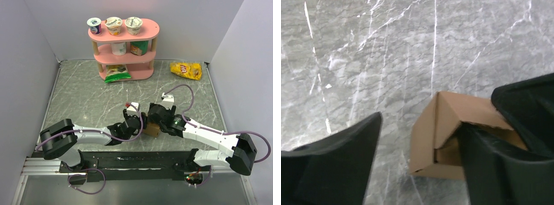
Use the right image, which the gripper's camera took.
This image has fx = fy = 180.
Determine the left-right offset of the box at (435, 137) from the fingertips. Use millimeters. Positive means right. +14
